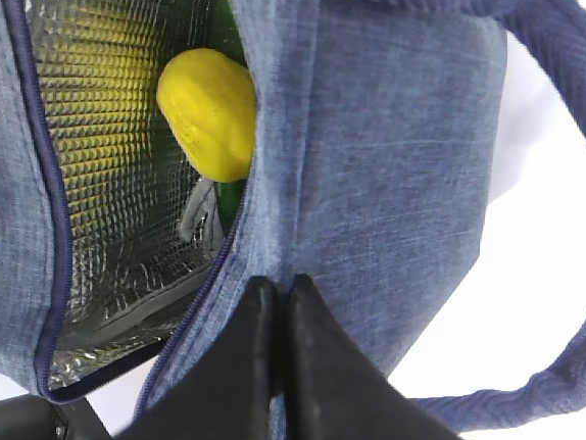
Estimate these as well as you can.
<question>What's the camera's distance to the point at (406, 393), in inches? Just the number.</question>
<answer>11.2</answer>
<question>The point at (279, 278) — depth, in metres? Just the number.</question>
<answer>0.115</answer>
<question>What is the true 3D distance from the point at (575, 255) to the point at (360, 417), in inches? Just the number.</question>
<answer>7.7</answer>
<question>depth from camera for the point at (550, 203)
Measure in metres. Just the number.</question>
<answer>0.229</answer>
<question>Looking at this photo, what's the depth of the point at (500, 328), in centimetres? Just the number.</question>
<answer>24.8</answer>
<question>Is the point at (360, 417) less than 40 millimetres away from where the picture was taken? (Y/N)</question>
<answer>N</answer>
